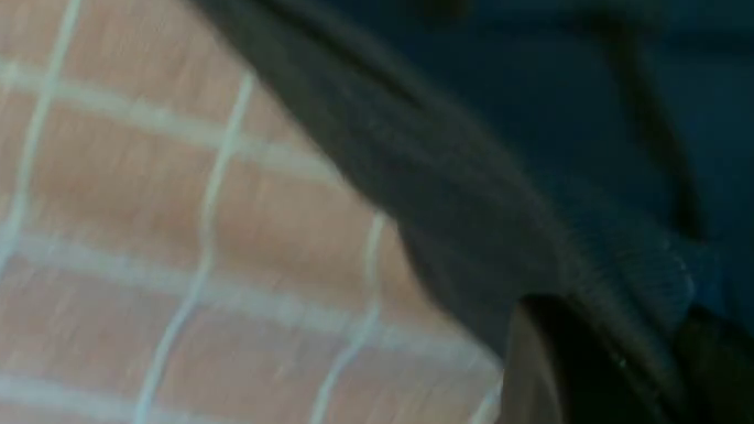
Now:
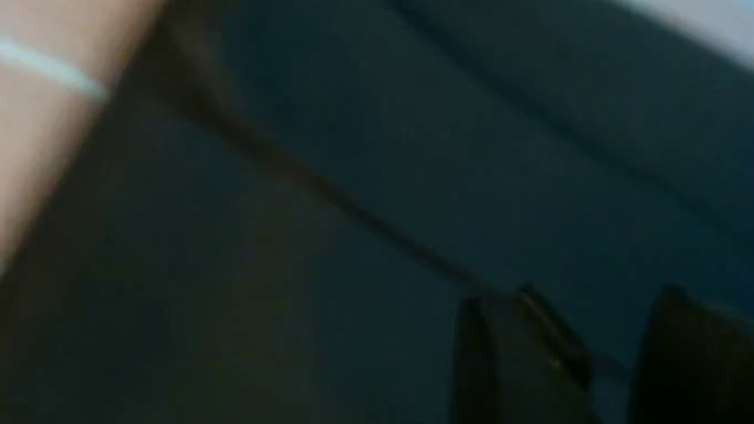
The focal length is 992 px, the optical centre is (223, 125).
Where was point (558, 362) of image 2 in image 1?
on the gripper
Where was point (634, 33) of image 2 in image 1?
out of view
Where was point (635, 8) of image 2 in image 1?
out of view
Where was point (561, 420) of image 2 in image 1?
on the gripper
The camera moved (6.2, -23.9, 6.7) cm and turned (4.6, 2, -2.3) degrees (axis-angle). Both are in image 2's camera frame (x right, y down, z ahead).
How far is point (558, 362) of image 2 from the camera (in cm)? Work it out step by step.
In image 1: it moves with the camera, so can't triangulate
Depth ≈ 10.0 cm
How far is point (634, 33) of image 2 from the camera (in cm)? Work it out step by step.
In image 1: out of view, so can't triangulate
Depth ≈ 23.7 cm
